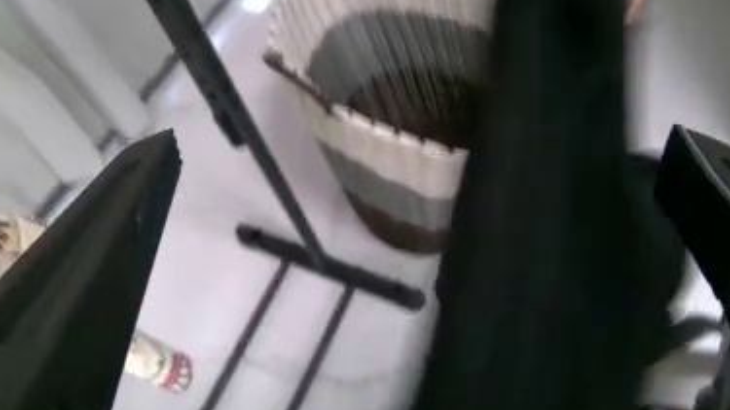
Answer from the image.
* **camera range to the point at (343, 80):** 119.6 centimetres.
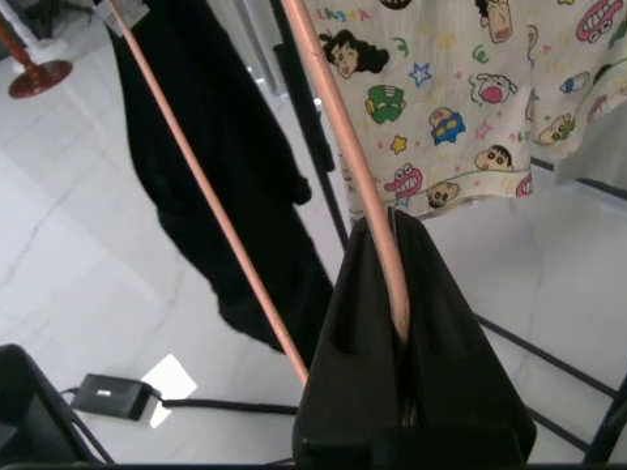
* **camera range to the point at (146, 345):** 131.9 centimetres.
